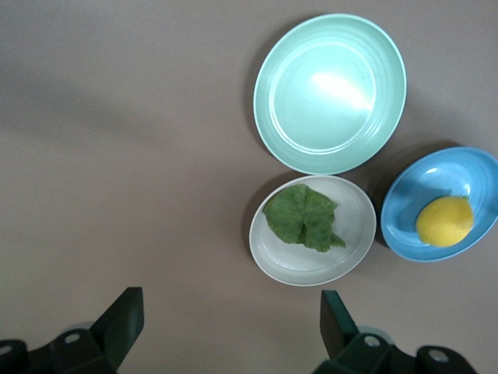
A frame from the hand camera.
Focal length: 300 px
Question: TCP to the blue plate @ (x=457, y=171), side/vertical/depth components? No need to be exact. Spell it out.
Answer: Right by thirty-two centimetres, up by seven centimetres, forward by thirty centimetres

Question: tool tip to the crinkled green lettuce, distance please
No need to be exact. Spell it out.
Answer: Twenty-nine centimetres

